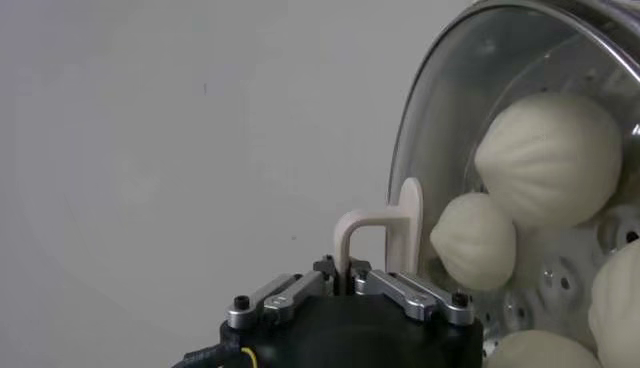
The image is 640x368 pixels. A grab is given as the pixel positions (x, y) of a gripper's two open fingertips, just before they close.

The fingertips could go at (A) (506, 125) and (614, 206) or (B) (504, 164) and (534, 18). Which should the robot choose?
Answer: A

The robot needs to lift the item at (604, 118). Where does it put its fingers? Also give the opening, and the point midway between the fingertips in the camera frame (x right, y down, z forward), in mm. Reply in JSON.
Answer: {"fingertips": [[510, 221], [574, 84]], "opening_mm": 88, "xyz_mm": [125, -15, 189]}

